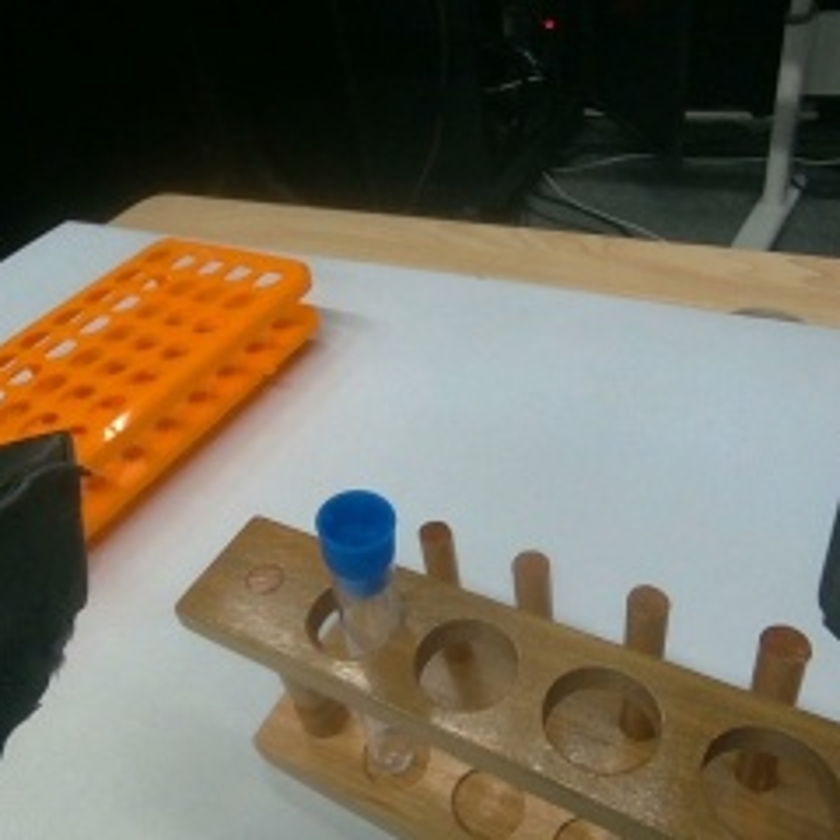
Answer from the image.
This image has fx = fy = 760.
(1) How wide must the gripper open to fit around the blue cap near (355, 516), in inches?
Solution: 0.6 inches.
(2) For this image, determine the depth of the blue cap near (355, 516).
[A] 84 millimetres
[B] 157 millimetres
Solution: B
